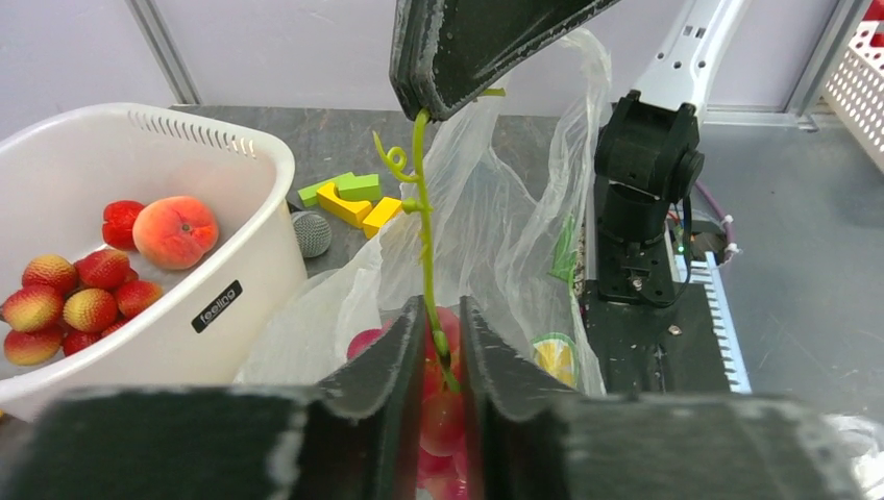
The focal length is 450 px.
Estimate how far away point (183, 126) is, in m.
0.44
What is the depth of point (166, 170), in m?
0.50
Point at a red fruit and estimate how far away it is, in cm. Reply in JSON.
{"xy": [121, 213], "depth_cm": 49.6}
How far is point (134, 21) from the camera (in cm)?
73.9
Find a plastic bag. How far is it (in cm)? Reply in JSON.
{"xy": [505, 233], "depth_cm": 32.7}
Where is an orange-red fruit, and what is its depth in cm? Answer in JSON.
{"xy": [31, 306], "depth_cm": 35.6}
